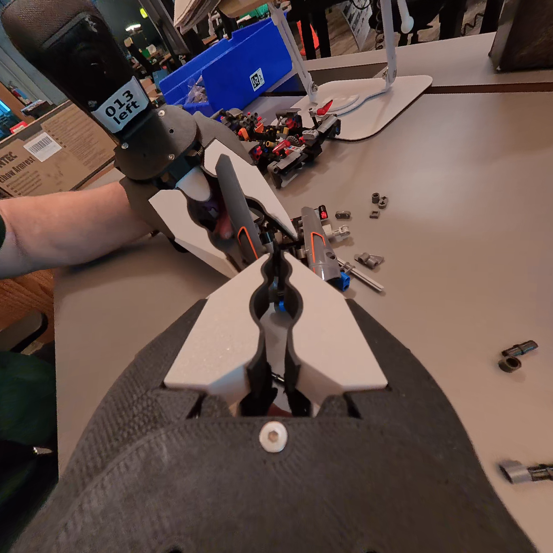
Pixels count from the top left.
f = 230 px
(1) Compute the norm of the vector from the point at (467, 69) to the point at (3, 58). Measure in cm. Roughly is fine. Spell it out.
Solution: Seven hundred fifty-four centimetres
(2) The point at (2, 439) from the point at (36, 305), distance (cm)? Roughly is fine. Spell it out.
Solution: Fifty-seven centimetres
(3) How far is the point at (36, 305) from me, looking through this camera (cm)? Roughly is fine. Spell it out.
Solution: Sixty-three centimetres
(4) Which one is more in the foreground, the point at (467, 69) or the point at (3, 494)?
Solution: The point at (3, 494)
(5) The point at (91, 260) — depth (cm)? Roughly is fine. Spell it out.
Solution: Thirty-eight centimetres
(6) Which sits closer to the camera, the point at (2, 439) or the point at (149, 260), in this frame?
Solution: The point at (2, 439)
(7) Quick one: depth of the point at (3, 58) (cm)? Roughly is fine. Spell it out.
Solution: Four hundred twenty-four centimetres
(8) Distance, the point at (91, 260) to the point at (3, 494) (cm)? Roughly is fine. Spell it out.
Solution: Twenty-nine centimetres
